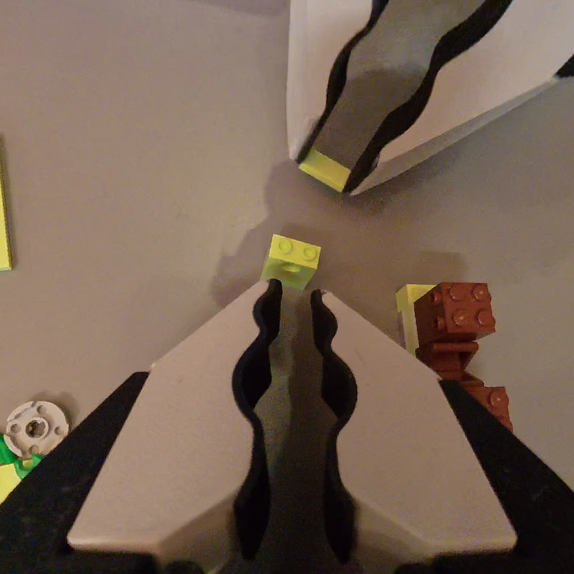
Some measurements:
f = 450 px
(1) How far is the surface at [410, 8] from where the picture was taken?
Solution: It's roughly 22.1 cm from the lens.
(2) Tell which is farther away: the surface at [413, 153] or the surface at [399, 251].
Solution: The surface at [399, 251] lies farther out.
(3) At what distance from the camera does the surface at [459, 503] appear?
Solution: Looks like 6.5 cm.
(4) Can you tell if the surface at [10, 507] is more than 3 cm away from the camera? Answer yes or no.
Solution: yes
(5) What's the range from the camera to the surface at [270, 446]?
Solution: Roughly 14.0 cm from the viewpoint.
(6) please estimate depth for the surface at [221, 474]
Solution: Estimated at 7.1 cm.
